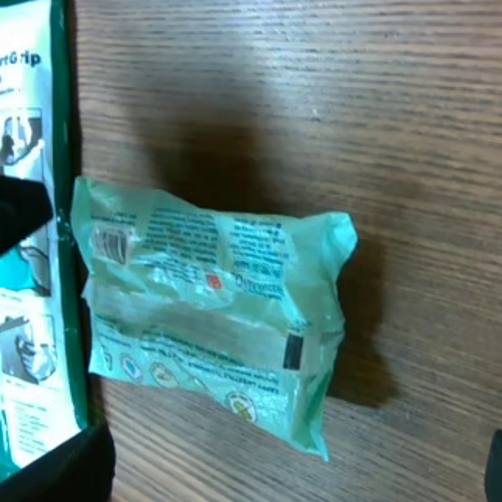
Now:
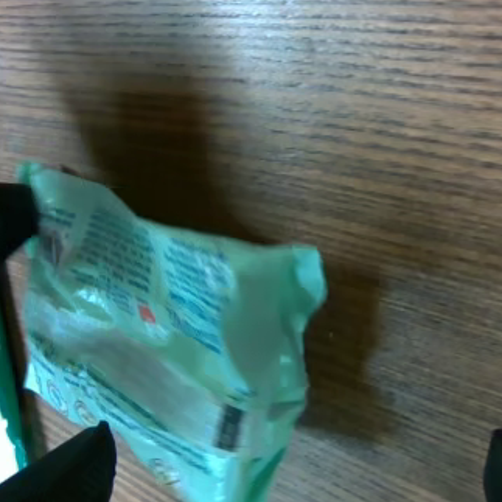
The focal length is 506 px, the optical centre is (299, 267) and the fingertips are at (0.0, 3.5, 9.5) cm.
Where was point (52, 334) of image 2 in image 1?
[123, 315]
